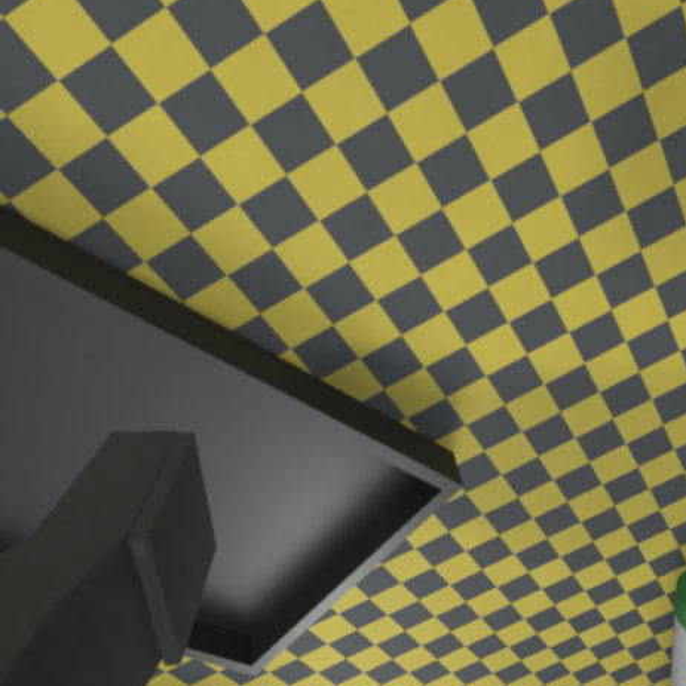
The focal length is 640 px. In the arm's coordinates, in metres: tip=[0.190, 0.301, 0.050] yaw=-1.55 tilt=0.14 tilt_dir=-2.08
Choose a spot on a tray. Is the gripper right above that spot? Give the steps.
Tray: pixel (253, 453)
Going straight down, the gripper lands at: (414, 314)
Offset right in the image ≈ -0.039 m
Offset up in the image ≈ -0.033 m
Image right, in the arm's axes = (cos(yaw), sin(yaw)) = (cos(-1.55), sin(-1.55)) = (0.021, -1.000)
Image up, in the arm's axes = (-sin(yaw), cos(yaw)) = (1.000, 0.021)
Move = offset right × image right + offset up × image up = -0.039 × (0.021, -1.000) + (-0.033) × (1.000, 0.021) = (-0.034, 0.038) m
Target = tip + move = (0.190, 0.301) + (-0.034, 0.038) = (0.156, 0.339) m
Length of the move = √((-0.034)² + 0.038²) = 0.051 m
Lined up (within 0.02 m)? 0.051 ≥ 0.02, so no
